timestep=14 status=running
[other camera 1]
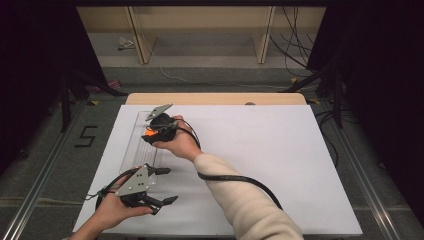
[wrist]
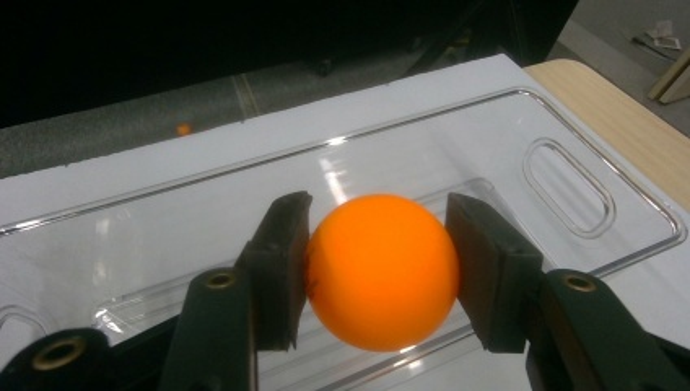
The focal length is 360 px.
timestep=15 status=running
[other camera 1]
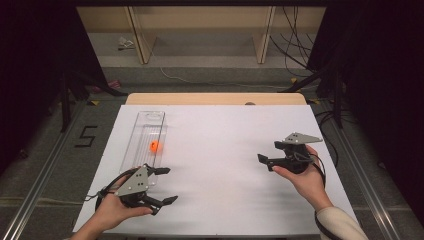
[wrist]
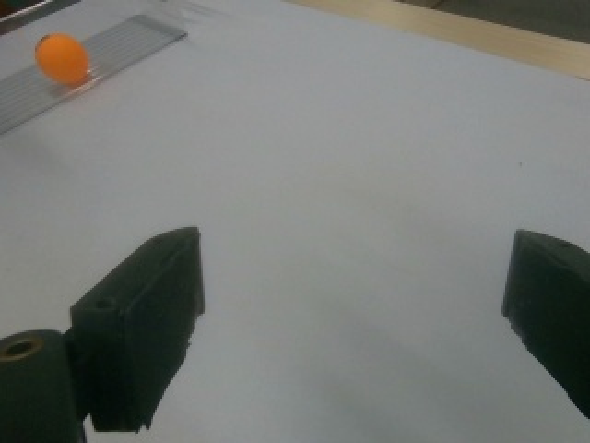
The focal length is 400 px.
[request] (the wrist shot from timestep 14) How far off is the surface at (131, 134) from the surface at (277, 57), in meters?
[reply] 0.544 m
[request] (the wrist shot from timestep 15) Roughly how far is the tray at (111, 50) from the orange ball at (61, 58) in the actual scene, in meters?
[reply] 0.069 m
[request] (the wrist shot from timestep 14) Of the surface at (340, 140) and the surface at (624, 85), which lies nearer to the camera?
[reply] the surface at (340, 140)
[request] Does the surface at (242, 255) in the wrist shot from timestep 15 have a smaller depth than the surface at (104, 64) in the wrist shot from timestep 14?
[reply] yes
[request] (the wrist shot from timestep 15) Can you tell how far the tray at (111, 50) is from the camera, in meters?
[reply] 0.413 m
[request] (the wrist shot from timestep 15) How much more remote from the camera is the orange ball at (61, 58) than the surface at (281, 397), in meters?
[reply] 0.176 m
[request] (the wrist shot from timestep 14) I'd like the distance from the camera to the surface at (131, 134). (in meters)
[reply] 1.146 m
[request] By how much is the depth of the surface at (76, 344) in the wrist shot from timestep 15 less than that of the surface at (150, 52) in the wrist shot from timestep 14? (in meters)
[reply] 0.976 m
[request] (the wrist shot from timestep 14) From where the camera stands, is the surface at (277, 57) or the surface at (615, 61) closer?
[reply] the surface at (277, 57)
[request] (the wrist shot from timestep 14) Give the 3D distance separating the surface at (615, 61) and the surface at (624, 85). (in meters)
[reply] 0.174 m
